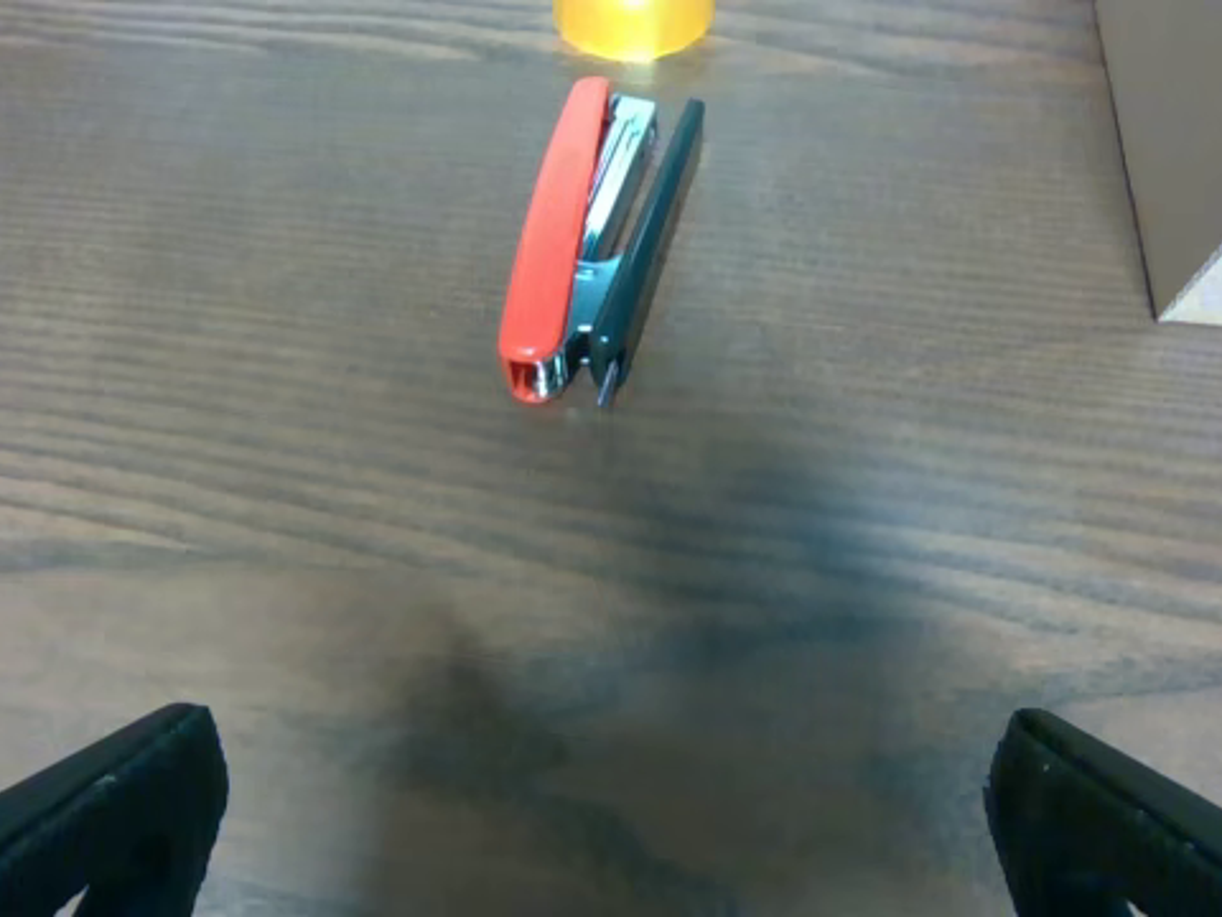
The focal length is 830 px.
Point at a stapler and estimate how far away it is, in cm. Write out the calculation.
Pixel: (579, 284)
Opposite edges: (526, 224), (657, 265)
Apparent size = sqrt((657 - 526)**2 + (265 - 224)**2) = 137 px
Physical size ~ 3.6 cm
Depth = focal length * physical size / apparent size = 830 * 3.6 / 137 = 21.8 cm
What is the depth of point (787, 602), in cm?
18.3
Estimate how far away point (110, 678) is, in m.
0.182
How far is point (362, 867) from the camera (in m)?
0.162
